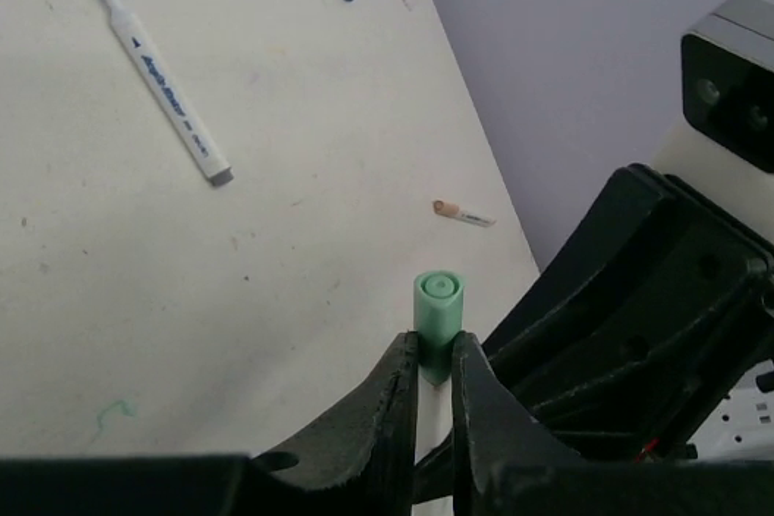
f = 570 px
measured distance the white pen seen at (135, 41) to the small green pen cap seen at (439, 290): 240 mm
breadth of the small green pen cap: 11 mm
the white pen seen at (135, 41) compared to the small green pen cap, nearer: the small green pen cap
